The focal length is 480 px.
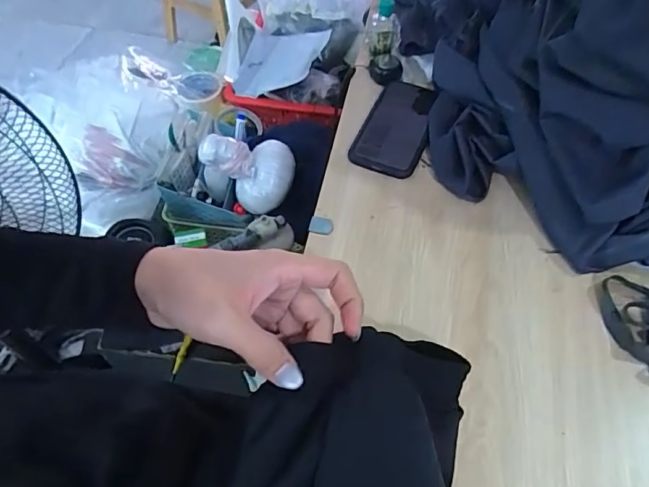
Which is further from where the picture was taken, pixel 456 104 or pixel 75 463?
pixel 456 104

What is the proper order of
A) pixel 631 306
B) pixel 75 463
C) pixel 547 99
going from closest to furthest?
1. pixel 75 463
2. pixel 631 306
3. pixel 547 99

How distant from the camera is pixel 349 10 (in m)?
1.027

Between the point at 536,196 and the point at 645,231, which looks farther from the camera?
the point at 536,196

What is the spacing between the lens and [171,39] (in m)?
2.279

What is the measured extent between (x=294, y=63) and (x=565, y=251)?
25.42 inches

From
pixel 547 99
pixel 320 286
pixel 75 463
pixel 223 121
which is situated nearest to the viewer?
pixel 320 286

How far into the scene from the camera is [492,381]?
0.402m

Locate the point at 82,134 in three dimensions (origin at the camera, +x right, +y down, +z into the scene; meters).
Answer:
(-0.604, -0.273, 1.226)

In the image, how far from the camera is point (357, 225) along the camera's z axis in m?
0.510

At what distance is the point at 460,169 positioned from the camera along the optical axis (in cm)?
53.0

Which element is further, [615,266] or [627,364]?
[615,266]

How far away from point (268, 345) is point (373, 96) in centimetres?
41.8

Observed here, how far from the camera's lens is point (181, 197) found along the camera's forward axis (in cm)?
82.5

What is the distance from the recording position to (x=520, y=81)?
52.6 centimetres

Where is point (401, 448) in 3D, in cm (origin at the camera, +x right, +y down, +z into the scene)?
(4.8, 12.7, 30.0)

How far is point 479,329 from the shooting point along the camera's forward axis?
1.413ft

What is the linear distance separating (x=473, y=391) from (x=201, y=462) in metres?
0.237

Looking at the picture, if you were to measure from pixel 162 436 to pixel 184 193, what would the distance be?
19.08 inches

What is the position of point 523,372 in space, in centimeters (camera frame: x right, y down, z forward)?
(16.9, 10.9, 40.6)

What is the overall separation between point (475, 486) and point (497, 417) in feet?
0.187

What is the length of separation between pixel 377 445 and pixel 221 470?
18.0 cm

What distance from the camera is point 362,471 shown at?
30.0cm
